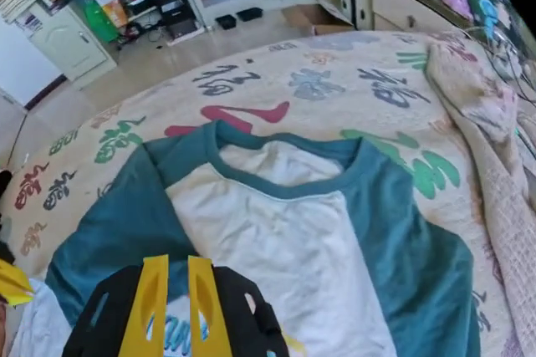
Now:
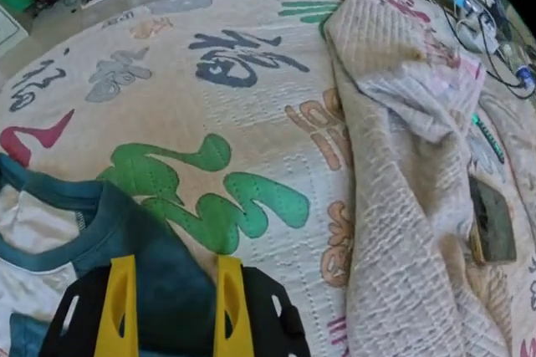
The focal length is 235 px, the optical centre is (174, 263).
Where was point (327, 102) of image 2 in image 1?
[446, 121]
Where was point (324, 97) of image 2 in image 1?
[444, 118]
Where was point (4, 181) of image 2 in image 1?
[224, 142]
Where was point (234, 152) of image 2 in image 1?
[419, 141]
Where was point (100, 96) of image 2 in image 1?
[308, 96]
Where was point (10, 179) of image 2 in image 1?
[232, 140]
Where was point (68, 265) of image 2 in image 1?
[338, 192]
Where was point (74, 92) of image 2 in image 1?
[276, 90]
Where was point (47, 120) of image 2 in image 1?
[259, 105]
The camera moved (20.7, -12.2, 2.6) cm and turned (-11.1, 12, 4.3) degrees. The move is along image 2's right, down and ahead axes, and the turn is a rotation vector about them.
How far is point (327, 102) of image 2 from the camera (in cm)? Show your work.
In image 1: (446, 121)
Lens distortion: too large to triangulate
Depth: about 15.9 cm
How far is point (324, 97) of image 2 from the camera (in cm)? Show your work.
In image 1: (444, 118)
Lens distortion: too large to triangulate
Depth: about 16.0 cm
